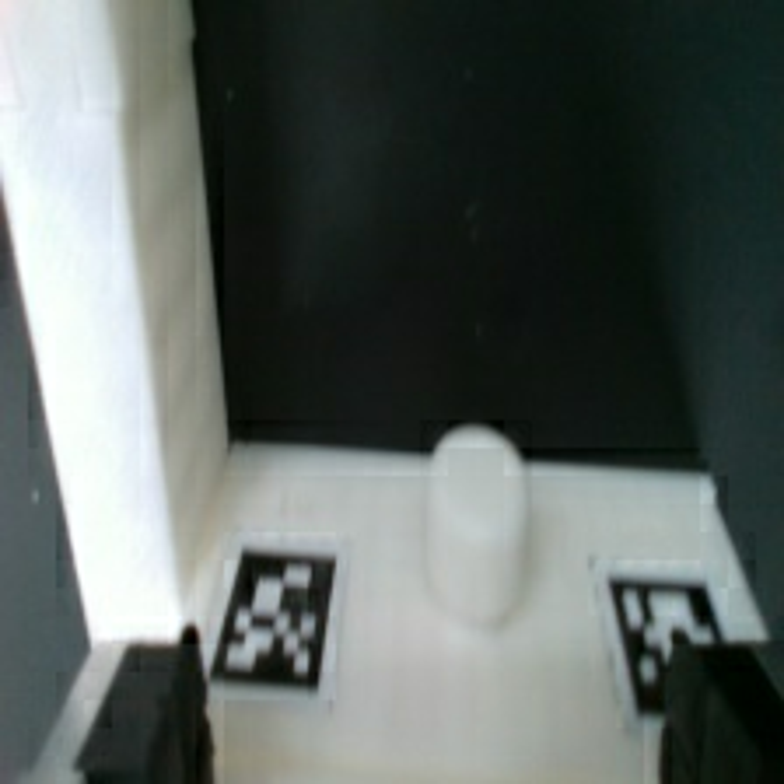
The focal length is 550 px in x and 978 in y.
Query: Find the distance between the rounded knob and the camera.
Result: About 10.1 cm
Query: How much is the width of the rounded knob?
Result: About 1.8 cm
